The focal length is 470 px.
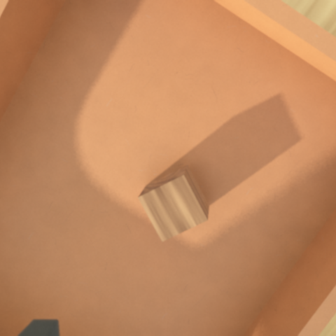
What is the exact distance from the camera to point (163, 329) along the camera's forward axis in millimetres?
270

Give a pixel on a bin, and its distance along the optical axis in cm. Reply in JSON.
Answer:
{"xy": [128, 118], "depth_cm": 24.8}

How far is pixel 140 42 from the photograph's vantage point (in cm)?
24.0

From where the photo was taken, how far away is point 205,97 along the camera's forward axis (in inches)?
9.50

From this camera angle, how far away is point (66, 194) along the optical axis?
10.24 inches

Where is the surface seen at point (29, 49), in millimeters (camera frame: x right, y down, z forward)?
(-67, -58, 236)

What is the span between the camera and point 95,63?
0.802ft

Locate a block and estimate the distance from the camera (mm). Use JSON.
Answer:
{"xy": [174, 203], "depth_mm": 228}

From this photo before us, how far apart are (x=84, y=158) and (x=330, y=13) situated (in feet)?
0.476

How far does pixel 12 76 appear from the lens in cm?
23.5

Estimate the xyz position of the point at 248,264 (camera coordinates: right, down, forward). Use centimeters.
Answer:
(4.4, 5.3, 25.6)

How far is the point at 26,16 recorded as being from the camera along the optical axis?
212 mm

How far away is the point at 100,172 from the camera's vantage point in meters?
0.255
